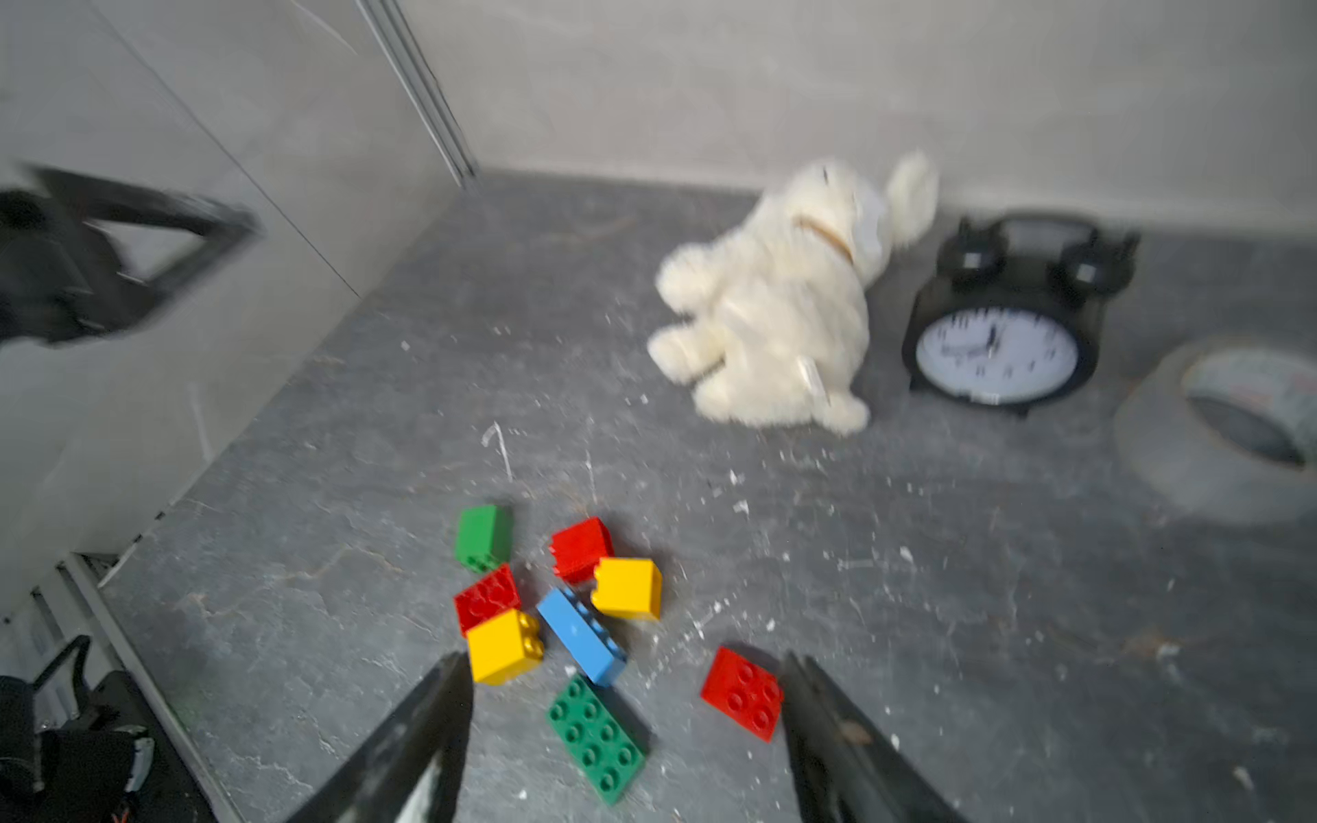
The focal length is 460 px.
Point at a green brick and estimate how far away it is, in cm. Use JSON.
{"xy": [606, 752], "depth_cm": 28.1}
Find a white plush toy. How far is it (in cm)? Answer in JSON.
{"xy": [770, 287], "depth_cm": 30.3}
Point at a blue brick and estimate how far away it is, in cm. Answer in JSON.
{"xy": [601, 661], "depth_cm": 29.7}
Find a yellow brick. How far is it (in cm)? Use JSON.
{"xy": [505, 644], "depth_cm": 31.8}
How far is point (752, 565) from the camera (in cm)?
33.3
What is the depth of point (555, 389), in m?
0.465
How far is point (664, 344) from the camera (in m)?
0.389
